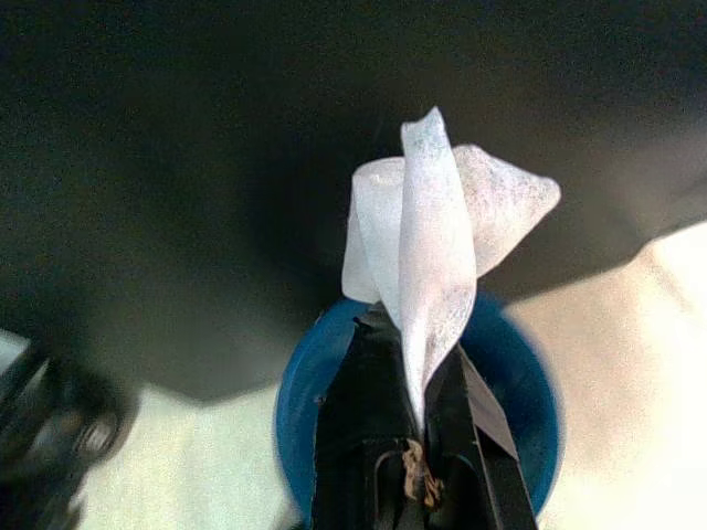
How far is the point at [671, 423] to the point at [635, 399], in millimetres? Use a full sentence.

Measured point to point, the point at [671, 423] and the point at [635, 399] are 48 millimetres apart.

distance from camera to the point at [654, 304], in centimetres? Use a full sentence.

Relative to the camera, the point at [654, 304] sits at a depth of 67.1 centimetres.

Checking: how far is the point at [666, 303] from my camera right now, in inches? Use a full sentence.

Measured from the camera, the point at [666, 303] is 26.3 inches away.

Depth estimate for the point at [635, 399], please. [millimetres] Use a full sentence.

The camera sees the point at [635, 399] at a depth of 624 millimetres.

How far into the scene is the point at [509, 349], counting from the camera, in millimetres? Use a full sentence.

The camera sees the point at [509, 349] at a depth of 461 millimetres.

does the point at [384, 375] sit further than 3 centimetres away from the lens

yes

